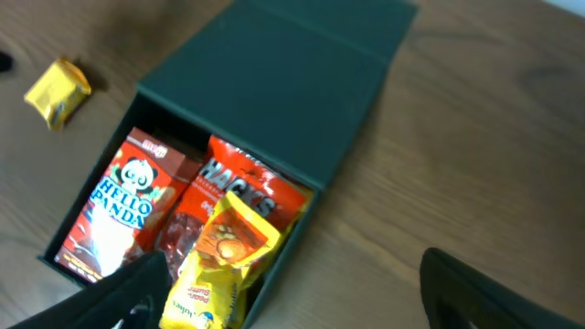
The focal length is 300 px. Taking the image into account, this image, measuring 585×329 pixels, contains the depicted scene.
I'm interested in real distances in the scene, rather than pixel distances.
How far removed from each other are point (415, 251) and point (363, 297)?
0.074m

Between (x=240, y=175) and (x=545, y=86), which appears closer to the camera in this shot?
(x=240, y=175)

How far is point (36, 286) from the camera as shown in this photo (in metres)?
0.349

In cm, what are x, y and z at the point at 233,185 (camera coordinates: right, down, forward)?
(-5.4, 2.1, 28.4)

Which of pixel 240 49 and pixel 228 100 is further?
pixel 240 49

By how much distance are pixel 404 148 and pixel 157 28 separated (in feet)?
1.095

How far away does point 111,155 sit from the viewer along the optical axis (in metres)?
0.278

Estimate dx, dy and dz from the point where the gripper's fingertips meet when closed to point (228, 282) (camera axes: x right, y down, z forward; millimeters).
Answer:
(-51, 66, 154)

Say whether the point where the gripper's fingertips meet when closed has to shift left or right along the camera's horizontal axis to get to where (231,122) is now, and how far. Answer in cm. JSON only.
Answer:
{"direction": "left", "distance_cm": 5.2}

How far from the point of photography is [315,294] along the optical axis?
0.318m

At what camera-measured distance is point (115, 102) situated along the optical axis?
0.365 m

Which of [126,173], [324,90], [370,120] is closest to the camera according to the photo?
[126,173]

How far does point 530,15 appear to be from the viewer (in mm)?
331

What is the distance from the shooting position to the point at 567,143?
31.2 cm

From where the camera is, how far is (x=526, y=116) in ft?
1.045

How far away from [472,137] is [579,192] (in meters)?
0.118

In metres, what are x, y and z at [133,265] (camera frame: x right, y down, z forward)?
(-0.042, 0.027, 0.079)

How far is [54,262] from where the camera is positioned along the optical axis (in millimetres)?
265

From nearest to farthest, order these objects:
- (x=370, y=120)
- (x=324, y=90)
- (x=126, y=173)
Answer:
(x=126, y=173) < (x=324, y=90) < (x=370, y=120)

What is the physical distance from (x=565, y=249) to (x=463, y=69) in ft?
0.701

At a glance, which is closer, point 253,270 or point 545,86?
point 253,270

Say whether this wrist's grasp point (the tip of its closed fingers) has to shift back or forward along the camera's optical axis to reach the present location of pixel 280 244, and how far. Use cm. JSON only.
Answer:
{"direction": "forward", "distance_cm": 16.0}

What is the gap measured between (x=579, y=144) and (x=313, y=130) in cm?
28.5

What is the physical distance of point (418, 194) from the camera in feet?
1.049

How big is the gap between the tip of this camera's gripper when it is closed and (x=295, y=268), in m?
0.242

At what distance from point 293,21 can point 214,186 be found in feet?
0.706

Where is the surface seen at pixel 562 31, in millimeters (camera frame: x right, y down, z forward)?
(301, -145, 325)
